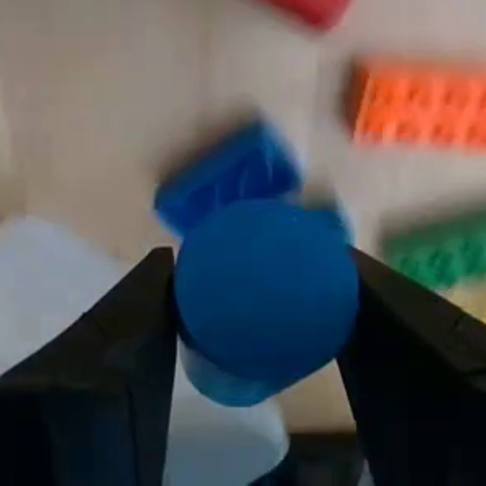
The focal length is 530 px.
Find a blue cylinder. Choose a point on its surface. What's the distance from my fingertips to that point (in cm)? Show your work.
Where the fingertips would meet: pixel (248, 281), depth ≈ 10.9 cm
Blue cylinder: pixel (266, 279), depth ≈ 8.2 cm
Ahead = object depth − fingertip depth = 8.2 − 10.9 = -2.7 cm
Right of the fingertips ≈ 0.0 cm
Down from the fingertips ≈ -0.5 cm
Distance = √(ahead² + right² + down²) = √((-2.7)² + 0.0² + (-0.5)²) = 2.7 cm
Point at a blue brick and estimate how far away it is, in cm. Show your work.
Location: (248, 171)
Edge pixels: (159, 214), (286, 151)
Span in the image = √((286 − 159)² + (214 − 151)²) = 142 px
Real span ≈ 6.4 cm
Depth = focal length × real span / span in the image = 530 × 6.4 / 142 = 23.9 cm
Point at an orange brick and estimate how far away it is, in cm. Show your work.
Location: (419, 105)
Edge pixels: (426, 145), (431, 66)
Span in the image = √((431 − 426)² + (145 − 66)²) = 79 px
Real span ≈ 3.4 cm
Depth = focal length × real span / span in the image = 530 × 3.4 / 79 = 22.8 cm
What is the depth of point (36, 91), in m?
0.238
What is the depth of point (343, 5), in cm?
19.6
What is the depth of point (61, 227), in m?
0.277
